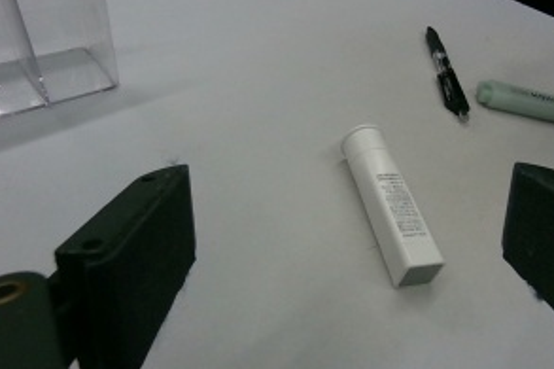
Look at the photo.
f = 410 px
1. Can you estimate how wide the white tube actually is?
0.024 m
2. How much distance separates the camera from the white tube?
0.196 m
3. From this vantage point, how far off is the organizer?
0.201 m
